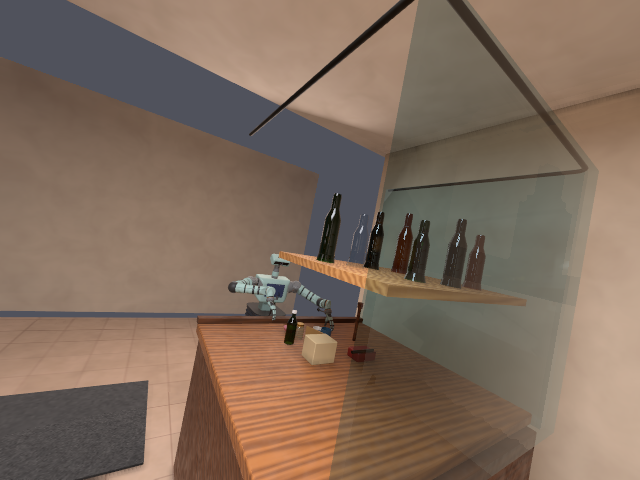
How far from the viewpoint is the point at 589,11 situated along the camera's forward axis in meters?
1.41

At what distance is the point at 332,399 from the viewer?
117.6 cm

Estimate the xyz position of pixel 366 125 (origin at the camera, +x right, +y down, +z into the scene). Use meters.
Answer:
(0.567, -1.397, 3.129)

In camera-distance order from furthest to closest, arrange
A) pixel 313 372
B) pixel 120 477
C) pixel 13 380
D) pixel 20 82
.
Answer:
pixel 20 82, pixel 13 380, pixel 120 477, pixel 313 372

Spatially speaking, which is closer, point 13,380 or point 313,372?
point 313,372

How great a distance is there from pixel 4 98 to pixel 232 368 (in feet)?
15.53

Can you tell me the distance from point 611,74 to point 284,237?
474.1cm

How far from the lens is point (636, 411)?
1.61 metres

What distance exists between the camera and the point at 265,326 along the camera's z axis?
194.2 centimetres

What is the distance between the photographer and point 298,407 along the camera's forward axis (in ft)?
3.52

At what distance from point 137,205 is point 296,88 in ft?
10.41

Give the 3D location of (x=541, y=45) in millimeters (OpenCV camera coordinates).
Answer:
(1433, -1258, 1658)

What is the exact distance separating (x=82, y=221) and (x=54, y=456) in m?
3.21

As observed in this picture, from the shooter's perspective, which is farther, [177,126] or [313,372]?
[177,126]

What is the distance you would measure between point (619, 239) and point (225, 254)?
16.223 ft

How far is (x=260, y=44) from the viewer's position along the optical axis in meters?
2.12

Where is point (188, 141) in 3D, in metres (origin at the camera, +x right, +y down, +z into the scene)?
(-2.236, -1.675, 4.361)

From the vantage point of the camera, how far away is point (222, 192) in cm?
472.1

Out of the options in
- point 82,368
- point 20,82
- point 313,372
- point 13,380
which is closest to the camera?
point 313,372

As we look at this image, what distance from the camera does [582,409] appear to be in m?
1.80

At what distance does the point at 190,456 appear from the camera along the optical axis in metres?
1.40

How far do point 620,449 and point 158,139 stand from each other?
5.96m
